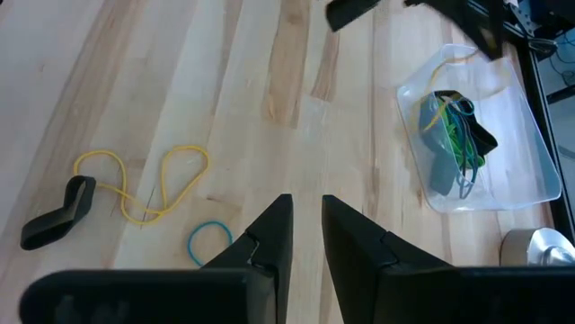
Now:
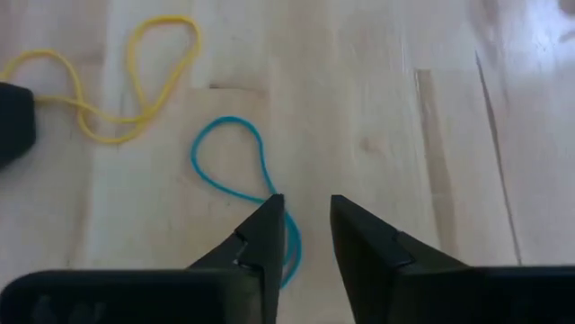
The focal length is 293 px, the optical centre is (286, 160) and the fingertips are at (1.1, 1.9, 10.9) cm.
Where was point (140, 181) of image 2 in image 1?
[151, 252]
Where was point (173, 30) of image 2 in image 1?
[193, 155]
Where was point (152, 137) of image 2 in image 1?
[165, 224]
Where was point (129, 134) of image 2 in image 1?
[151, 220]
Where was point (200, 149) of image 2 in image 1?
[194, 238]
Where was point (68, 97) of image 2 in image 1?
[117, 187]
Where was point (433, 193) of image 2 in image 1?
[321, 290]
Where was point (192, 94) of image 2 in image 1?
[196, 201]
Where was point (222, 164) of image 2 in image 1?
[205, 251]
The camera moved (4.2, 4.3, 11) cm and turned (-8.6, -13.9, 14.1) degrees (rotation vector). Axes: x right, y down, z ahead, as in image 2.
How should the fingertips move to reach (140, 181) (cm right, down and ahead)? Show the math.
Match in image 1: (151, 252)
Lens distortion: small
Corrected for the turn = (151, 252) rotated by (8.6, 13.9, -14.1) degrees = (251, 220)
Parallax in x = 251 - 140 = 111 px
Pixels from centre = 251 - 286 = -35 px
Depth = (focal length * move right - pixels from centre * move ahead) / parallax = (293 * 4.2 - (-35) * 11) / 111 = (1230.6 - (-385)) / 111 = 1615.6 / 111 = 14.6 cm
Right of the camera = (x - centre x) * depth / focal length = (140 - 286) * 14.6 / 293 = -7.3 cm
Down from the camera = (y - centre y) * depth / focal length = (181 - 160) * 14.6 / 293 = 1.0 cm
Offset = (right, down, depth) - fingertips = (-7.3, 1.0, 14.6) - (1.1, 1.9, 10.9) = (-8.4, -0.9, 3.7) cm
Between the fingers? no
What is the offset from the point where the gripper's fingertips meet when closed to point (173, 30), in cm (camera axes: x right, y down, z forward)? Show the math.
Match in image 1: (193, 155)
Lens distortion: small
Corrected for the turn = (193, 155) rotated by (8.6, 13.9, -14.1) degrees = (262, 126)
Parallax in y = 126 - 30 = 96 px
Pixels from centre = 126 - 160 = -34 px
Depth = (focal length * move down - pixels from centre * move ahead) / parallax = (293 * 4.3 - (-34) * 11) / 96 = (1259.9 - (-374)) / 96 = 1633.9 / 96 = 17.0 cm
Right of the camera = (x - centre x) * depth / focal length = (173 - 286) * 17.0 / 293 = -6.6 cm
Down from the camera = (y - centre y) * depth / focal length = (30 - 160) * 17.0 / 293 = -7.5 cm
Offset = (right, down, depth) - fingertips = (-6.6, -7.5, 17.0) - (1.1, 1.9, 10.9) = (-7.7, -9.4, 6.1) cm
Between the fingers? no
